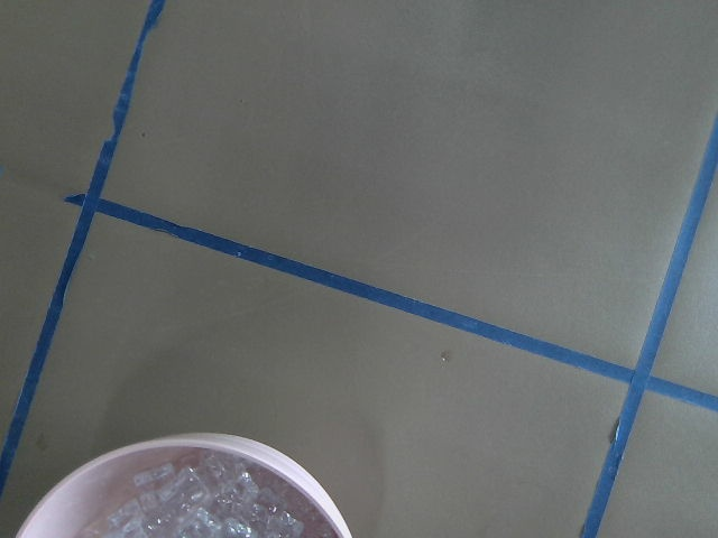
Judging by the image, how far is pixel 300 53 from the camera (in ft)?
1.20

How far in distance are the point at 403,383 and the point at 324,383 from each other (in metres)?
0.06

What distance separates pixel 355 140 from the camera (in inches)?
14.30

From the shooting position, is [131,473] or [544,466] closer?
[131,473]

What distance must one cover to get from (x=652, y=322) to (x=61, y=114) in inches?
17.32

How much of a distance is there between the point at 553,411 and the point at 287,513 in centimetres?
18.8

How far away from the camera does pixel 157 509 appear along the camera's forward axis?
0.32 meters

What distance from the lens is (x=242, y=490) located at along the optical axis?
0.32 metres

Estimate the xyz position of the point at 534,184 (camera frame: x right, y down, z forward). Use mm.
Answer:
(120, -57, 358)

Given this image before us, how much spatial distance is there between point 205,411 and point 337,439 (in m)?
0.09

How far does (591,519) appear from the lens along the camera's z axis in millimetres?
353

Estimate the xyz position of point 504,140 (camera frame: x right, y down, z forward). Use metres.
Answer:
(0.099, -0.088, 0.359)

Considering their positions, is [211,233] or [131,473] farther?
[211,233]

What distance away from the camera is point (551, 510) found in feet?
1.16

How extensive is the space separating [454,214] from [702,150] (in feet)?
0.57

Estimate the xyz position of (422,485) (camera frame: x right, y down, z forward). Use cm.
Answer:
(4.3, 15.1, 35.8)

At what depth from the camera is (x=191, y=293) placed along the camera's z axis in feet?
1.20

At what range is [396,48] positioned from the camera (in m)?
0.36

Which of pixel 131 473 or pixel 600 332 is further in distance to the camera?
pixel 600 332

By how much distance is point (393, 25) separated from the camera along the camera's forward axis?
36.3cm

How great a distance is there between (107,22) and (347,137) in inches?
7.58
